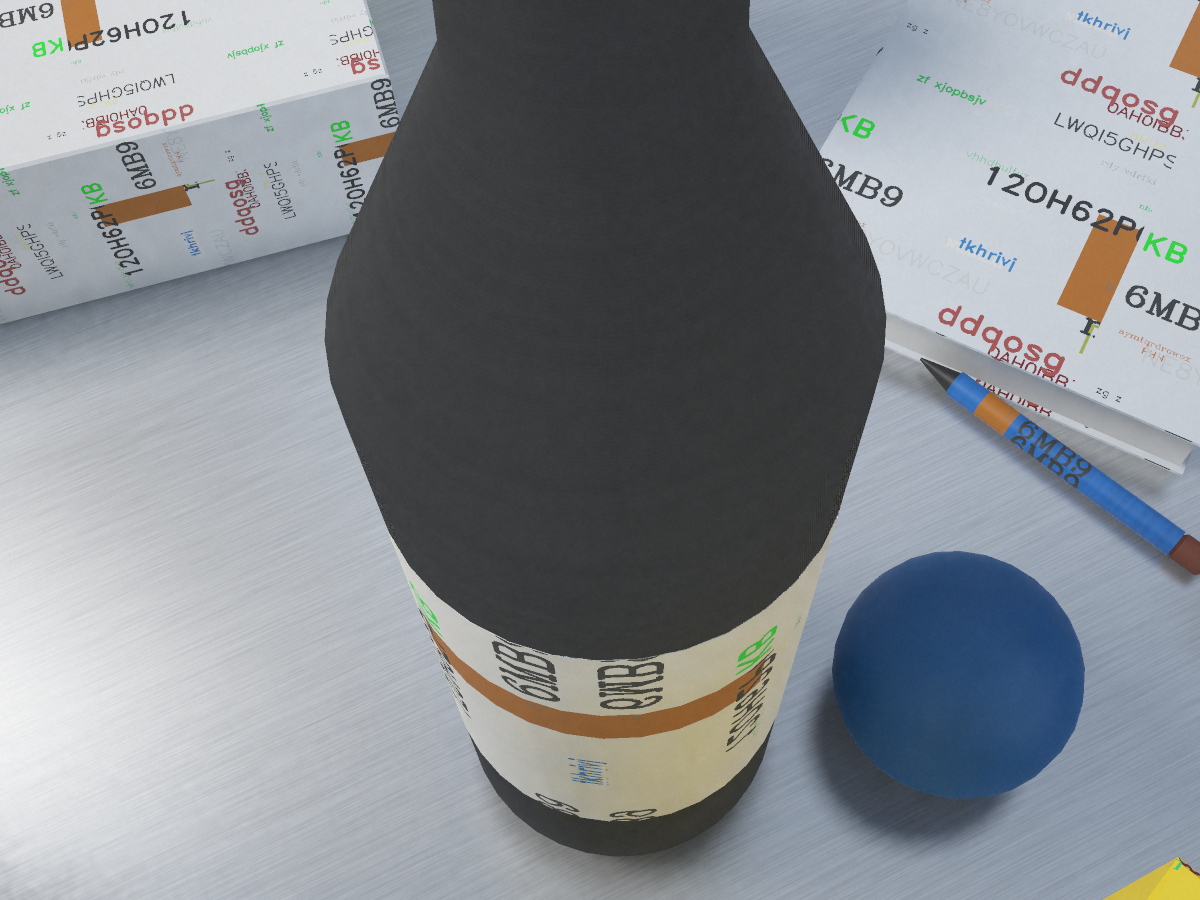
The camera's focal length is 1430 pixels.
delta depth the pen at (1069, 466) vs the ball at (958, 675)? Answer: by 7.4 cm
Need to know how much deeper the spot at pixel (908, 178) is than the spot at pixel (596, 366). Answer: Around 25.2 cm, I think.
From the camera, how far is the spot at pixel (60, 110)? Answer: That's 37.0 cm.
